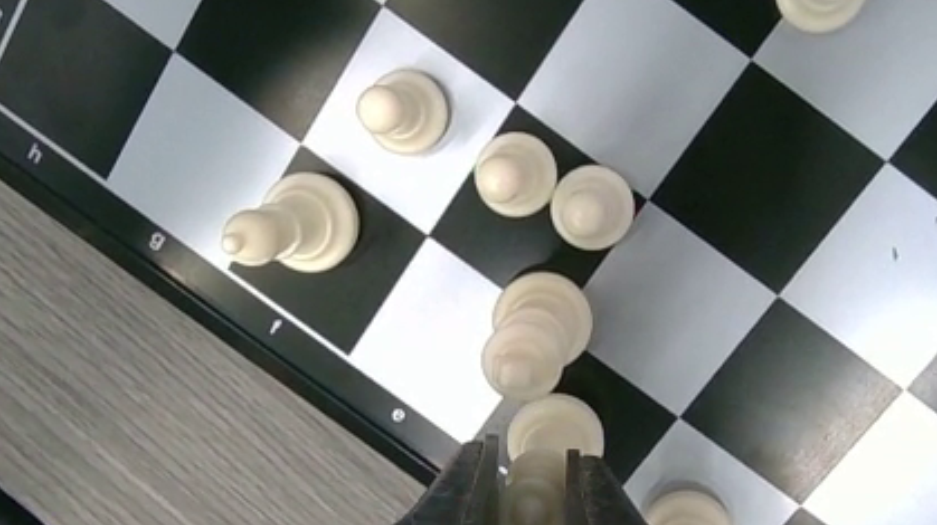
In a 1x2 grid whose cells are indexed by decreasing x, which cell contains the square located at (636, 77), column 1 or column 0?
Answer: Column 0.
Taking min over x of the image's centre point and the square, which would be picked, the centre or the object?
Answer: The centre.
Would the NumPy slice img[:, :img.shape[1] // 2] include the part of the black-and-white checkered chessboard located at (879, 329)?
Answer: No.
